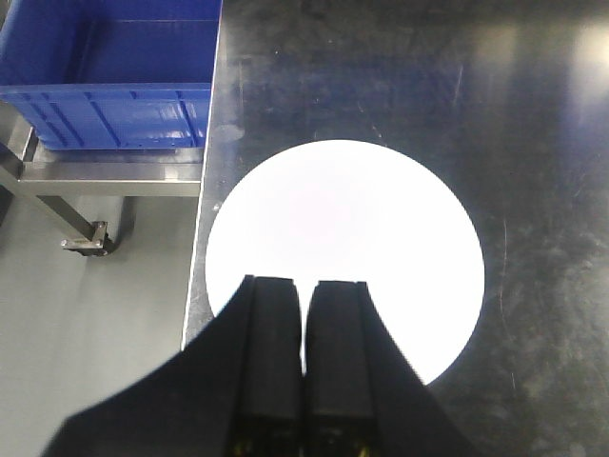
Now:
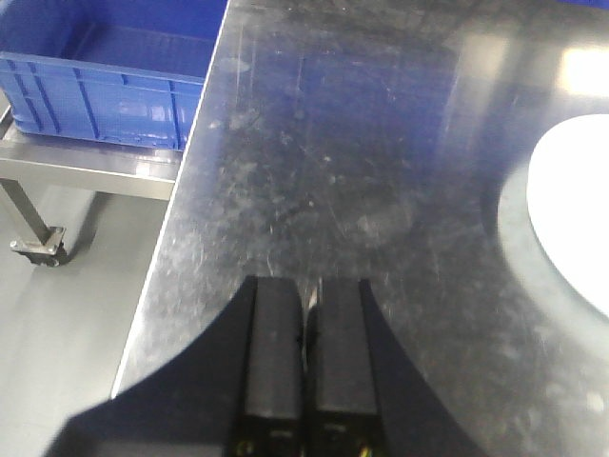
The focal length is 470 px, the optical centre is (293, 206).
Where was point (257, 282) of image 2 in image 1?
on the gripper
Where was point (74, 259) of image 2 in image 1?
[121, 245]
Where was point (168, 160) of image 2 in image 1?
[190, 159]
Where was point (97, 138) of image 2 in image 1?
[119, 146]
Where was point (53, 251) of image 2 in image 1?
[100, 245]
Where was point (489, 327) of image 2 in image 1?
[481, 388]
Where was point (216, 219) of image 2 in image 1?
hidden
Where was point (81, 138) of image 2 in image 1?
[104, 148]
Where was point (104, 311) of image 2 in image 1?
[155, 291]
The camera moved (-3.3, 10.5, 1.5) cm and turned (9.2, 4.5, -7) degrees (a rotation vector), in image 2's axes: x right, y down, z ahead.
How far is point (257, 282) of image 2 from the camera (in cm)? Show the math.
Same point in image 1: it moves with the camera, so can't triangulate
Depth ~ 11.2 cm
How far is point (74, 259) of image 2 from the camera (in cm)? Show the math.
Same point in image 1: (121, 245)
Lens distortion: small
Corrected for the turn = (121, 245) rotated by (-9.2, -4.5, 7) degrees = (65, 300)
Parallax in y = 300 - 259 = 41 px
Pixels from centre = 300 - 206 = 94 px
Depth = (focal length * move down - pixels from centre * move ahead) / parallax = (470 * 10.5 - 94 * 1.5) / 41 = (4935 - 141) / 41 = 4794 / 41 = 116.9 cm
